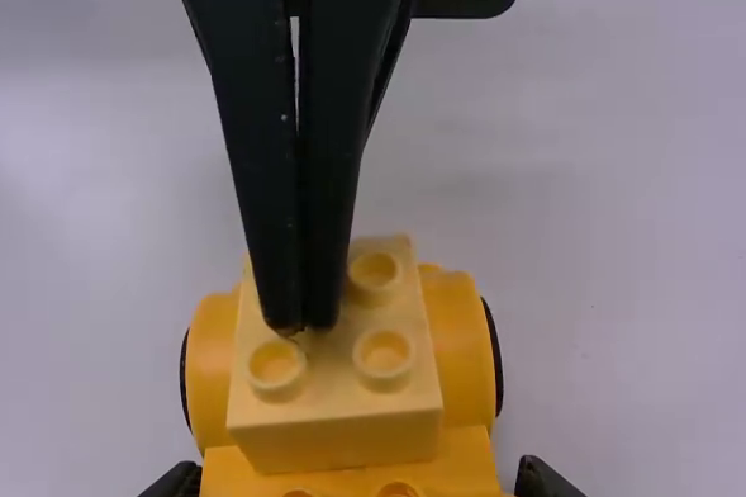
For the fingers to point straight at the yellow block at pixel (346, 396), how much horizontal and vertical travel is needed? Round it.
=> 0 centimeters left / 3 centimeters up
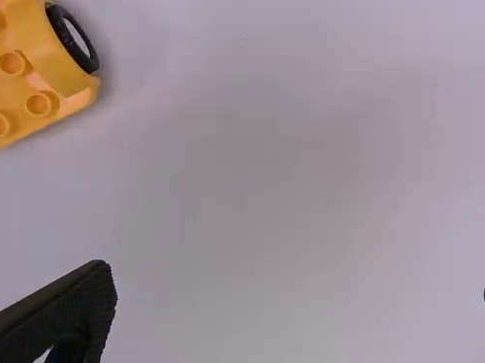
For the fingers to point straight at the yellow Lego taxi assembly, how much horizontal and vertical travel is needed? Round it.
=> 8 centimeters left / 4 centimeters up
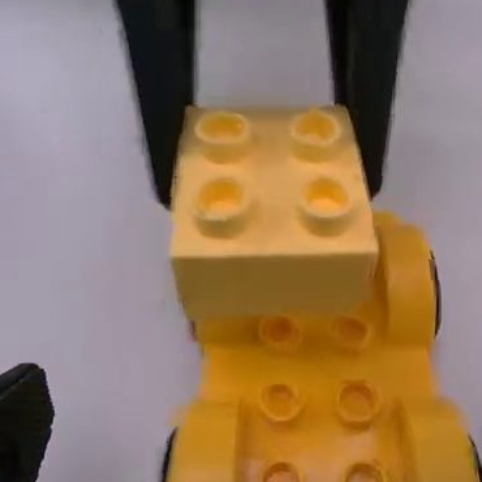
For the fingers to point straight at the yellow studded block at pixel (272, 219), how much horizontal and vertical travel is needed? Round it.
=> 0 centimeters left / 3 centimeters up
